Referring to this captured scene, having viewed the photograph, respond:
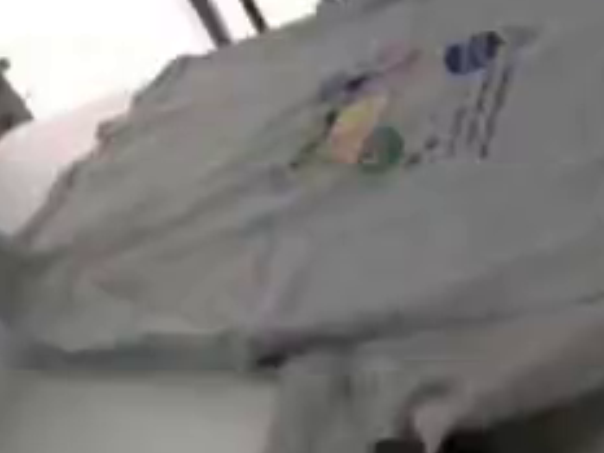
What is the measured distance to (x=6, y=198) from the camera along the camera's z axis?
2.547 ft

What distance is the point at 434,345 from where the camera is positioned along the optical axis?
305 mm

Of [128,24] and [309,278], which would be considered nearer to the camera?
[309,278]

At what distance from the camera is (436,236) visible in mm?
371

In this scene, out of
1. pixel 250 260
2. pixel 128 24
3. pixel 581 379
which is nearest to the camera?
pixel 581 379

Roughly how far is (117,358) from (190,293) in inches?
1.90

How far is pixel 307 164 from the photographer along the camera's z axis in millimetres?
504

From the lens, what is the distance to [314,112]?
1.851 feet

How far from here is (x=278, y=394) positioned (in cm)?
33.9

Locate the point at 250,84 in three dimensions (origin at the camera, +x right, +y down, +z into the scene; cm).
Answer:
(-3.8, -10.9, 68.0)

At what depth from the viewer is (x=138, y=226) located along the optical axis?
1.844ft

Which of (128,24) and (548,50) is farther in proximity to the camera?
(128,24)

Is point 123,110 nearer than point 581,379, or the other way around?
point 581,379

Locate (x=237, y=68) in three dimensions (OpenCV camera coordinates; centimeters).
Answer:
(-5.1, -12.9, 72.8)

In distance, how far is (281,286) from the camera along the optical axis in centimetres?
40.8

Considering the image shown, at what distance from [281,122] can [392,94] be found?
0.092 m

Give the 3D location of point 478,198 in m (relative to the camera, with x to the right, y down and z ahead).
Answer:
(0.079, -0.013, 0.380)

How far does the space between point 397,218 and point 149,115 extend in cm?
40.3

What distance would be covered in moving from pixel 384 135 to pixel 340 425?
222 mm

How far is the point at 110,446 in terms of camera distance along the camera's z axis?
379mm

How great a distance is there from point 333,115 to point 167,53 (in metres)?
2.224

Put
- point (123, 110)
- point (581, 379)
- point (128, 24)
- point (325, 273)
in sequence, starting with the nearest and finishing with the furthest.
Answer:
point (581, 379) → point (325, 273) → point (123, 110) → point (128, 24)

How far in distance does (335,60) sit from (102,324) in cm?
26.6
